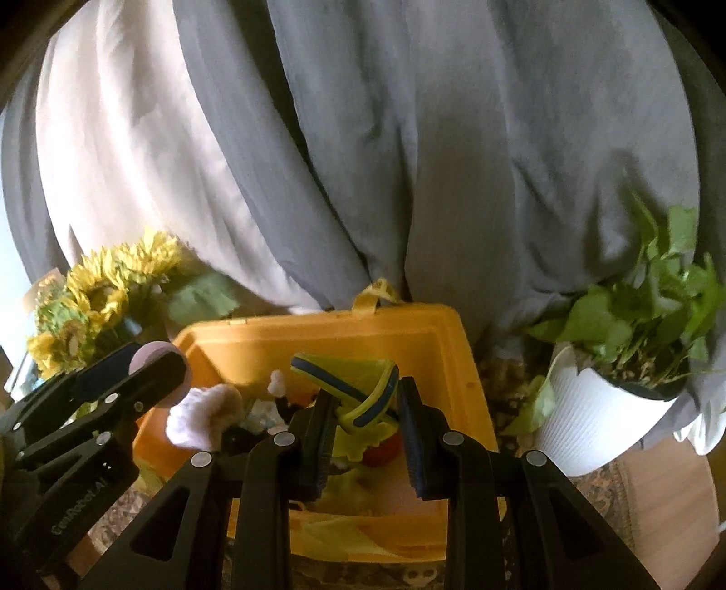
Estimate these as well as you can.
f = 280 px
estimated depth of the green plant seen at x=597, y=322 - 5 inches
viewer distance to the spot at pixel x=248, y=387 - 12 inches
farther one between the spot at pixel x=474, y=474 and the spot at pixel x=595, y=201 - the spot at pixel x=595, y=201
